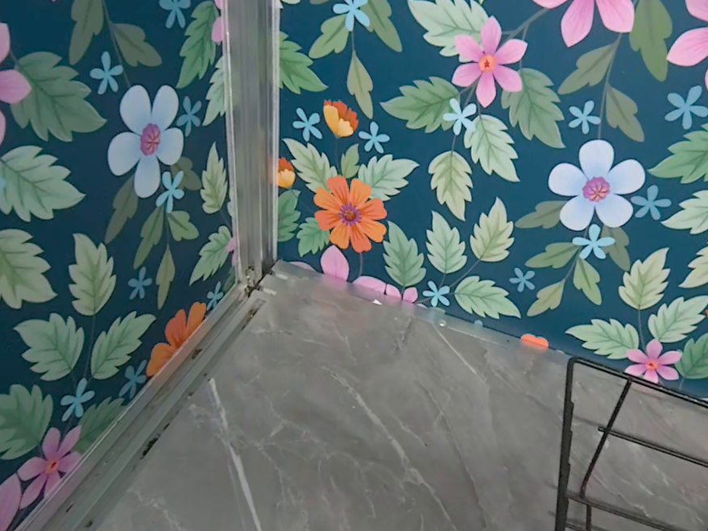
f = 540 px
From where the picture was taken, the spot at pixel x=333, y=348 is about 0.560 meters away.
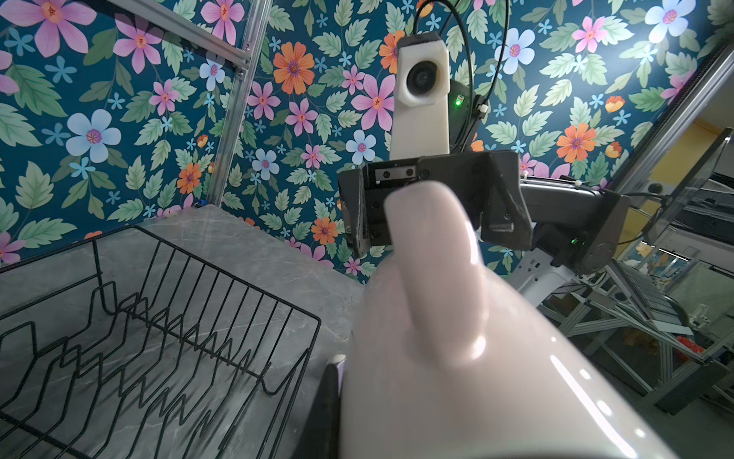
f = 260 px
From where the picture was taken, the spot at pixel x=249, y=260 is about 0.648 meters away.
